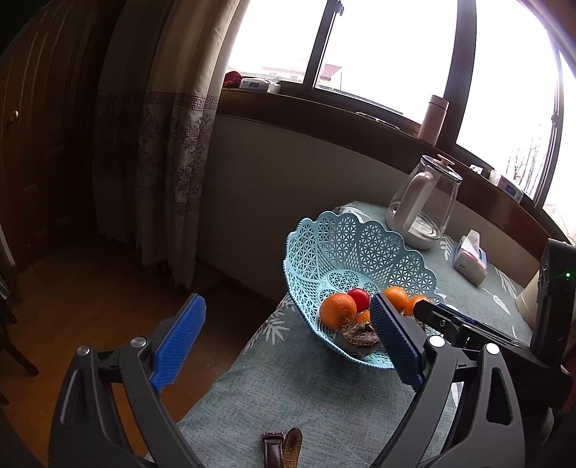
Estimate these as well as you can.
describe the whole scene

A gripper is reaching over a table with a patterned cover, where a tilted perforated bowl holds orange and red round produce. A clear jug with a pale handle and a small carton stand further back, near a windowed wall with items on the sill. A curtain hangs to the left above a brown floor.

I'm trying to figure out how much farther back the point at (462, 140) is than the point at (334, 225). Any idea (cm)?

26.5

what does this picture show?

A wrist-camera view of a gripper near a bowl of fruit or veg on a table beside some bright windows.

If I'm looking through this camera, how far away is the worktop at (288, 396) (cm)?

15.2

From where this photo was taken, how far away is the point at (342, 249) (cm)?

31.0

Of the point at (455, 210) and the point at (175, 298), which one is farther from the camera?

point at (175, 298)

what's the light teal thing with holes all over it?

It's a perforated bowl, like a colander or basket.

